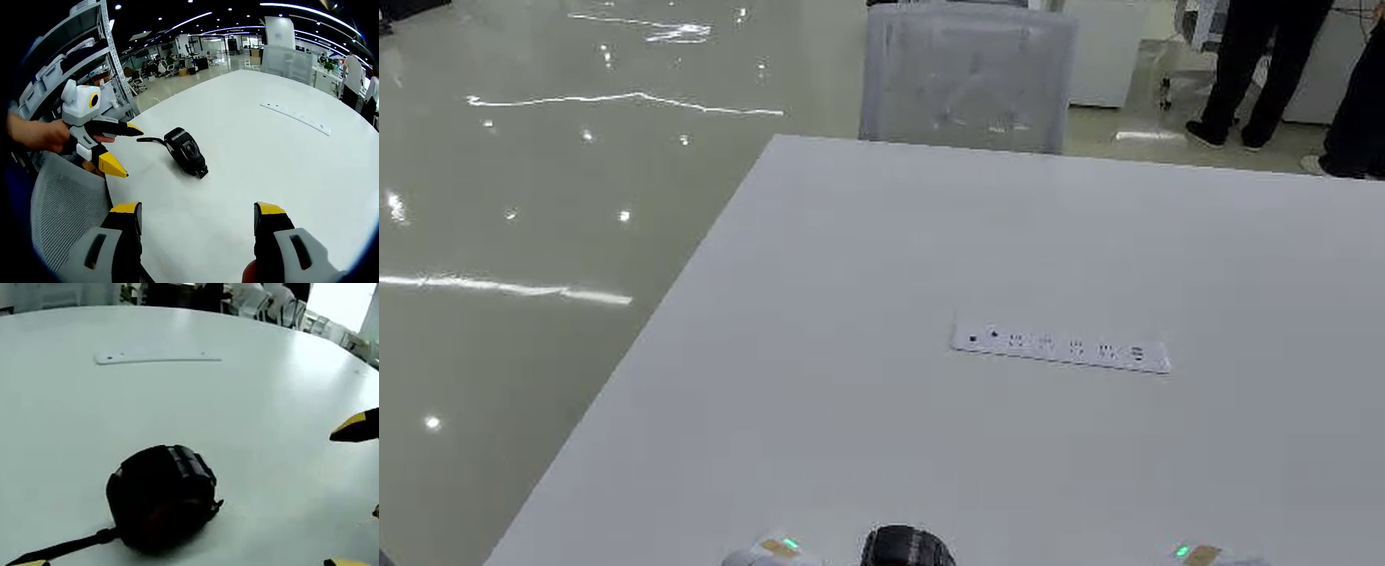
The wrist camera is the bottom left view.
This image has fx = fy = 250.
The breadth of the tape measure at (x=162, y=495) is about 8.7 cm.
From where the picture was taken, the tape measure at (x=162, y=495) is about 17.3 cm away.
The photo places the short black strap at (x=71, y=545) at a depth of 18.3 cm.
